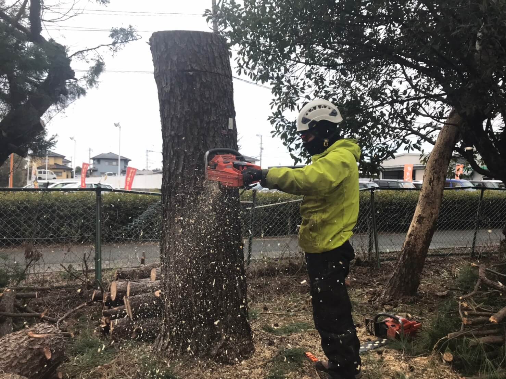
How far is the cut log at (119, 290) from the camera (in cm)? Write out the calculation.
Endpoints: (109, 289), (127, 289)
Actual size: about 17.3 cm
Size in pixels = 127 - 109 = 18 px
Focal length: about 350 px
Distance = focal length * actual size / size in pixels = 350 * 17.3 / 18 = 336.4 cm
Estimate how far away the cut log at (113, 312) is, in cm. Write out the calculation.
Endpoints: (102, 315), (126, 310)
Actual size: about 22.5 cm
Size in pixels = sqrt((126 - 102)^2 + (315 - 310)^2) = 25 px
Distance = focal length * actual size / size in pixels = 350 * 22.5 / 25 = 315.0 cm
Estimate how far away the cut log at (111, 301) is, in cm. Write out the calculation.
Endpoints: (103, 301), (123, 301)
Actual size: about 19.7 cm
Size in pixels = 123 - 103 = 20 px
Distance = focal length * actual size / size in pixels = 350 * 19.7 / 20 = 344.8 cm
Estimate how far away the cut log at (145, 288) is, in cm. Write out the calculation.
Endpoints: (126, 289), (159, 287)
Actual size: about 31.3 cm
Size in pixels = sqrt((159 - 126)^2 + (289 - 287)^2) = 33 px
Distance = focal length * actual size / size in pixels = 350 * 31.3 / 33 = 332.0 cm
